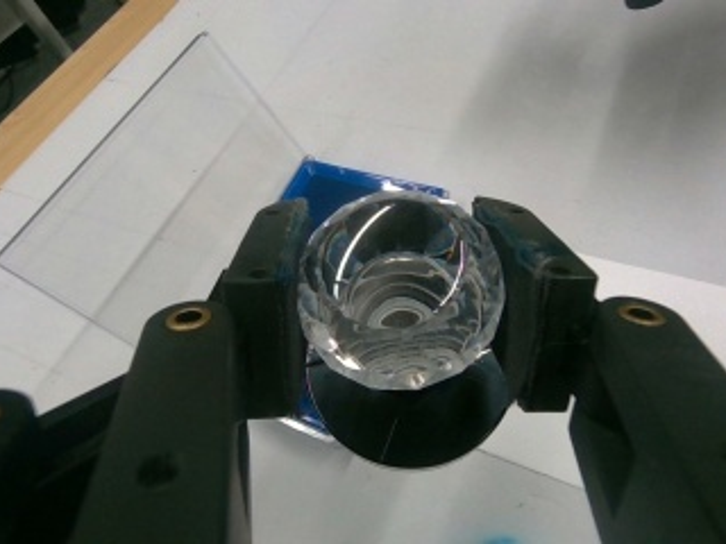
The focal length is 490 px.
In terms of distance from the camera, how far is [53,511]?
0.204ft

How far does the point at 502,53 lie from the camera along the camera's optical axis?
1.060ft

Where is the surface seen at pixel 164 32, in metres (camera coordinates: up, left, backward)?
(0.204, 0.169, -0.417)

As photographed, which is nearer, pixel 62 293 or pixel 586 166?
pixel 62 293

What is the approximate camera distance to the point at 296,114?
32.9 cm

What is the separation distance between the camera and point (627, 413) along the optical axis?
0.065m

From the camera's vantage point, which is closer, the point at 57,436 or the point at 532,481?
the point at 57,436

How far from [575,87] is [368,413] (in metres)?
0.270

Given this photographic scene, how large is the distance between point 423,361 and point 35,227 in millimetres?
168

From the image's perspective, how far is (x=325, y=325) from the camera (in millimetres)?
89

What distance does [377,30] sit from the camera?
0.363 metres

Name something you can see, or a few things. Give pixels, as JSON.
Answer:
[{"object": "small knob-like stamp handle", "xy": [400, 291]}]

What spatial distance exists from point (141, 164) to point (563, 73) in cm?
25.0

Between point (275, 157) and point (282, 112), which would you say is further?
point (282, 112)

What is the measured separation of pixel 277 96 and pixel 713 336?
0.953 ft

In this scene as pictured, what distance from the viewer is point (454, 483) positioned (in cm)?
19.4

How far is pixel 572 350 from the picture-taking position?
83mm

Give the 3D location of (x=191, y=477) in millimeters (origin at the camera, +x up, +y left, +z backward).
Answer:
(-21, 18, -51)
